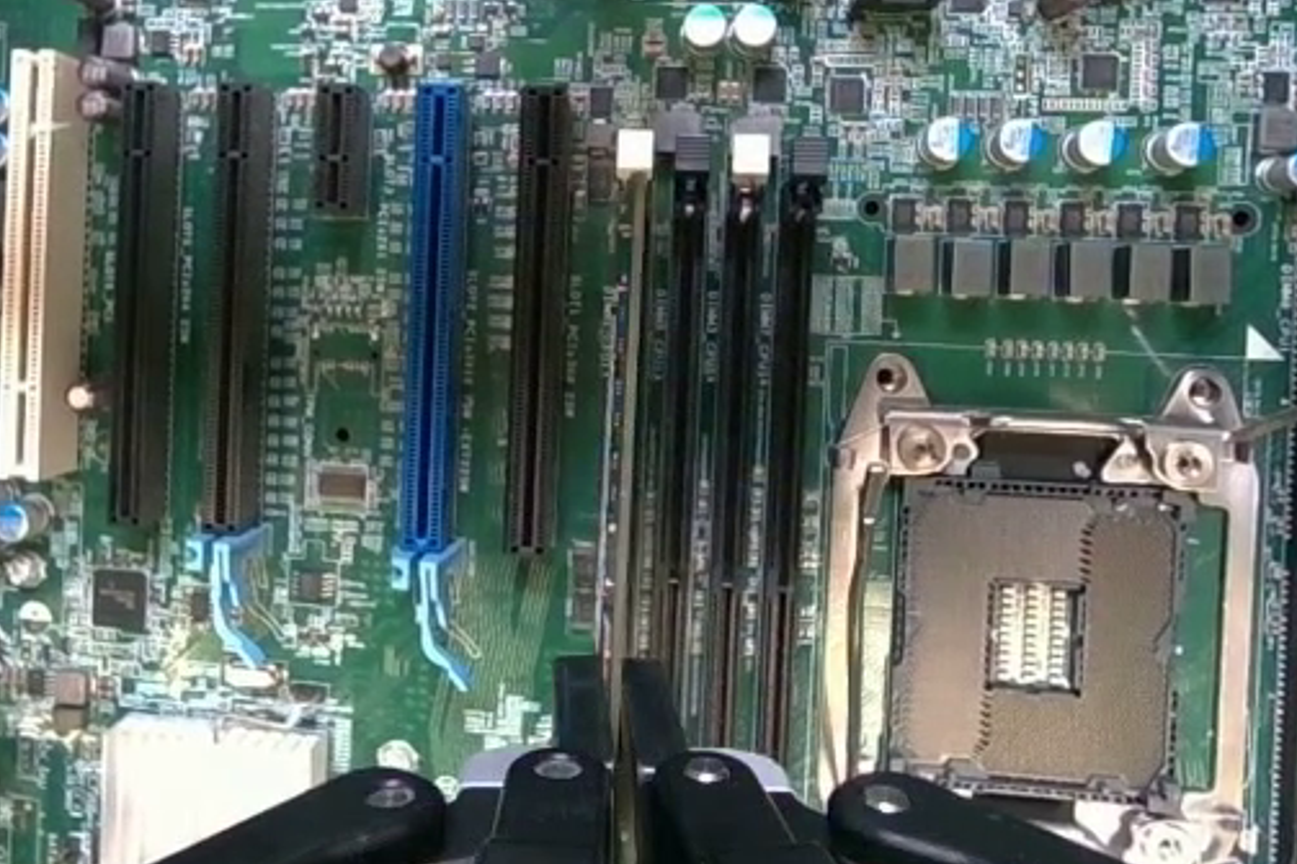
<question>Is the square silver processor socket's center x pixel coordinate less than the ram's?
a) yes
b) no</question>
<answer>b)</answer>
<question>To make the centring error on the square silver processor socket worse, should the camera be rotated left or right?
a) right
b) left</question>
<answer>b)</answer>
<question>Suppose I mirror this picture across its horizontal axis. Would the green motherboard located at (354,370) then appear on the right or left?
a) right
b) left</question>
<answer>b)</answer>
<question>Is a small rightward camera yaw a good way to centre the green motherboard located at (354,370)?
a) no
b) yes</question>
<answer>a)</answer>
